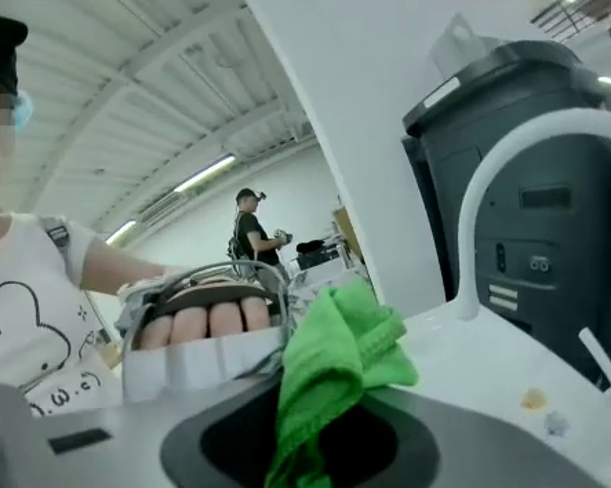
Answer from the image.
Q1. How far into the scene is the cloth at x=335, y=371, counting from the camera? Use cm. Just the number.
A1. 6.9

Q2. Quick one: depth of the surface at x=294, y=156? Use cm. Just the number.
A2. 380.7

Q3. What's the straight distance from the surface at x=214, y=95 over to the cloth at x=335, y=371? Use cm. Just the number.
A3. 282.9

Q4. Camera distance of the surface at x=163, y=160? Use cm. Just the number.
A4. 284.0

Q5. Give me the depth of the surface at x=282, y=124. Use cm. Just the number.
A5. 332.3

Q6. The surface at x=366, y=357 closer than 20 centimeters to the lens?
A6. yes

